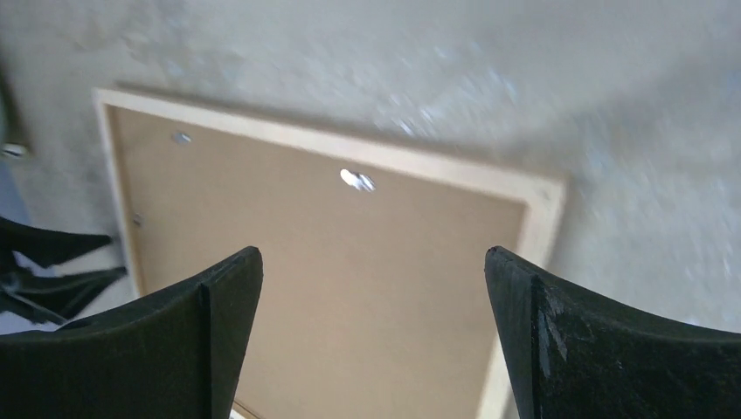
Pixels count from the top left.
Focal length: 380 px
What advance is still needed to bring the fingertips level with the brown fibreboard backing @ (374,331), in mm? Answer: 32
